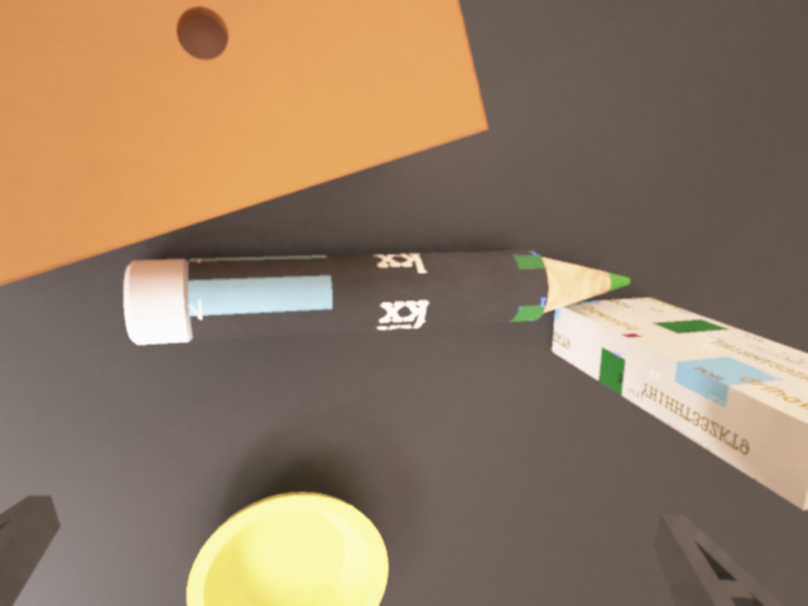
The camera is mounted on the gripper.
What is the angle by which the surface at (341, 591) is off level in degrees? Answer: Around 49 deg.
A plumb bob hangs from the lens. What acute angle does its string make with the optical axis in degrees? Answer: Around 21 deg.
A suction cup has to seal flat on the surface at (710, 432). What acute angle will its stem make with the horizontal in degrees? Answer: Around 0 deg.
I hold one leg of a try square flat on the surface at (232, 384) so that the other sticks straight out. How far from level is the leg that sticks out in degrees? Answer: Around 90 deg.
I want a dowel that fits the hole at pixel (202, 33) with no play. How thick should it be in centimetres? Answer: Around 0.7 cm.
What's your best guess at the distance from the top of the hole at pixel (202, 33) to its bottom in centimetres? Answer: Around 0.7 cm.
